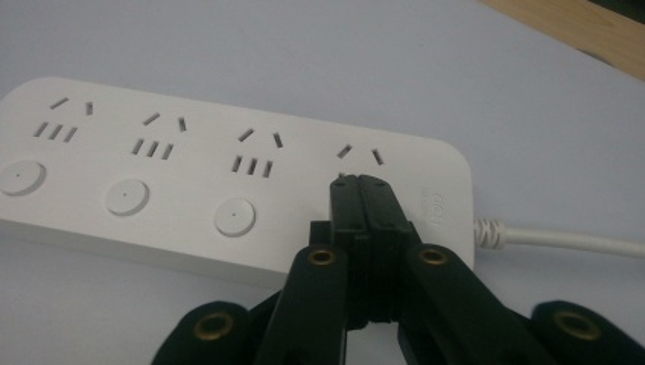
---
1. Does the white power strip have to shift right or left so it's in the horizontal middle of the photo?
Right.
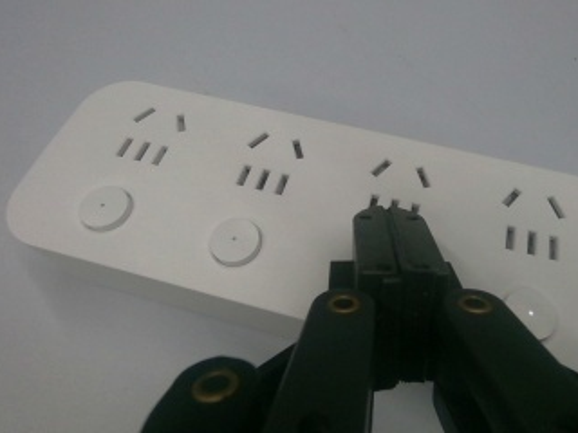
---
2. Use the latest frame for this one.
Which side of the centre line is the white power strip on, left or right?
Left.
